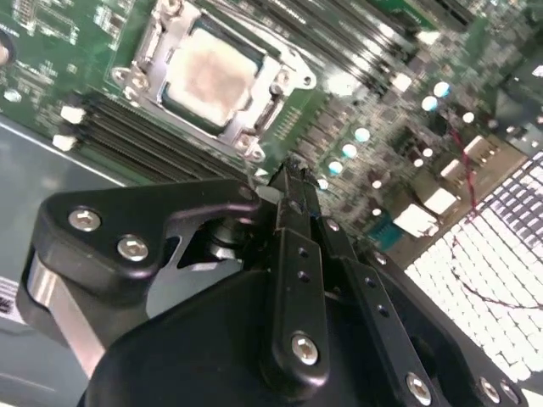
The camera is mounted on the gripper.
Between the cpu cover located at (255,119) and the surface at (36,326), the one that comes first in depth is the surface at (36,326).
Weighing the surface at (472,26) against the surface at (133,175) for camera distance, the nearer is the surface at (472,26).
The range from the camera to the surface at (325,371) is 6.0 cm.
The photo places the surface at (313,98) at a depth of 19.9 cm.
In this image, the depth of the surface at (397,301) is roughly 10.3 cm.
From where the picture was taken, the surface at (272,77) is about 18.7 cm away.
